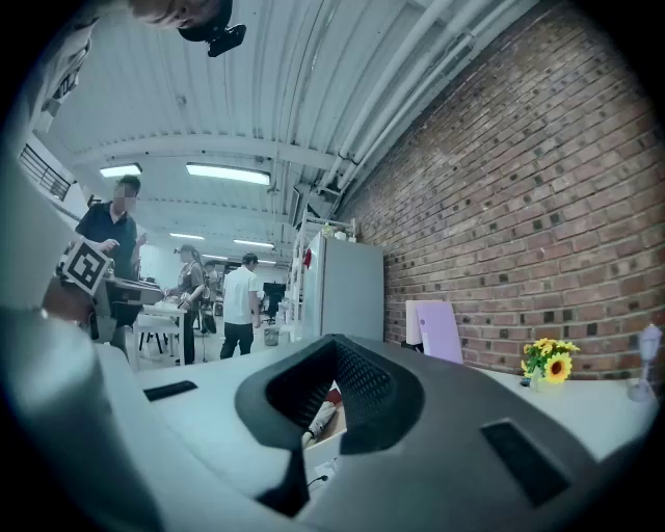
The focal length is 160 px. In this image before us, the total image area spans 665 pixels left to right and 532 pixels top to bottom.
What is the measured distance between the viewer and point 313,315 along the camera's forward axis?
1.021 metres

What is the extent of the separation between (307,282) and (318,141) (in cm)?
183.9

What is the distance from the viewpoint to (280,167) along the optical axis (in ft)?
7.525

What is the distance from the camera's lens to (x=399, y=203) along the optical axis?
4.120ft

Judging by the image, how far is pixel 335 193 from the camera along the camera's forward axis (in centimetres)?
225.0

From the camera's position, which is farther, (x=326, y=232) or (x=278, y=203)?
(x=278, y=203)

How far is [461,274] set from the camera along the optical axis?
2.285ft

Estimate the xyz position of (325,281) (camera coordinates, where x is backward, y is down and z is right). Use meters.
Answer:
(-1.061, 0.150, -0.052)

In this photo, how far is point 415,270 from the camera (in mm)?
1027

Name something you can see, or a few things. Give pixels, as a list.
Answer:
- umbrella [319, 418]

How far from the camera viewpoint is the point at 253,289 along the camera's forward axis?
171.4 cm

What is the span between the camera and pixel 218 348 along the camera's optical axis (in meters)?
2.419

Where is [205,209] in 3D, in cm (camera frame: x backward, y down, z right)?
(-329.1, -127.5, -329.1)

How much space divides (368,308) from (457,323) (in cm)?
61.3

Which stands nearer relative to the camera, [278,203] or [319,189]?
[319,189]

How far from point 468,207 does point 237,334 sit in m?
2.399

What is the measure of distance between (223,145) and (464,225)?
271.7 centimetres

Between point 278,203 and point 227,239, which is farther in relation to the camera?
point 227,239
